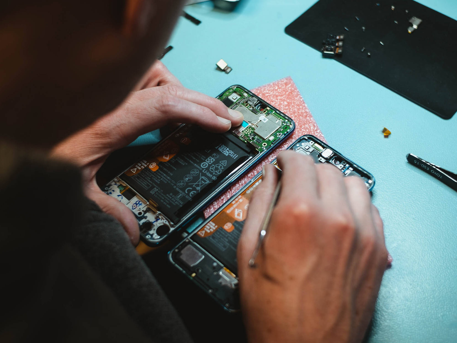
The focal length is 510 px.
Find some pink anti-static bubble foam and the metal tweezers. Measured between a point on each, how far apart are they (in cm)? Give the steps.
Pink anti-static bubble foam: at (289, 108), depth: about 47.6 cm
Metal tweezers: at (265, 224), depth: about 33.1 cm
Gap in the image plane: about 10.0 cm
Depth gap = 47.6 - 33.1 = 14.5 cm
Total distance = sqrt(gap in the image plane^2 + depth gap^2) = sqrt(10.0^2 + 14.5^2) = 17.6 cm
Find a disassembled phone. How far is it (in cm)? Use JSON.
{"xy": [229, 226], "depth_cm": 40.0}
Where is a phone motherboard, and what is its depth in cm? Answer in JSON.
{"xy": [255, 119], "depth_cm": 45.6}
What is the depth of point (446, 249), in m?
0.405
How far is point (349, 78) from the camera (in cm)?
49.9
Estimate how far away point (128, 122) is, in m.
0.417
